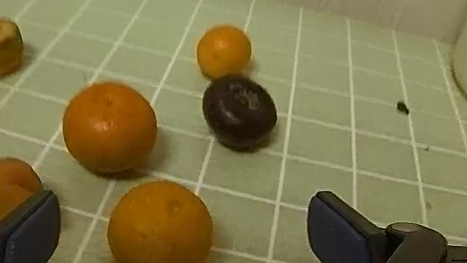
Suppose someone mistakenly exchanged the positions of the small orange fruit at pixel <106, 125> and the smaller orange at pixel <226, 46>. Would the small orange fruit at pixel <106, 125> end up on the right or left of the smaller orange at pixel <226, 46> from this camera's view?

right

In the camera's image, would moving the dark fruit at pixel <238, 108> straight to the right head it toward the small orange fruit at pixel <106, 125>?

no

